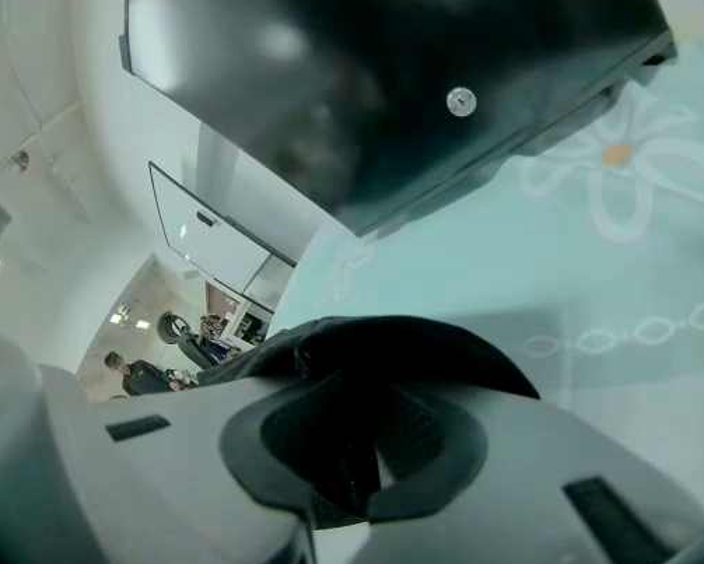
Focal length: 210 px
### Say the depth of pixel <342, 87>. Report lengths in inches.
I'd estimate 4.9 in.

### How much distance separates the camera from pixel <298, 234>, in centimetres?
The depth is 141.1 cm.

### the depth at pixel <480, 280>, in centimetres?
Roughly 13.3 cm.

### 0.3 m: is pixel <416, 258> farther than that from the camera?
No

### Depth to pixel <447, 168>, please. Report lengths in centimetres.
I'd estimate 16.0 cm.

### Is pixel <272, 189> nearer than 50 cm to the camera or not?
No

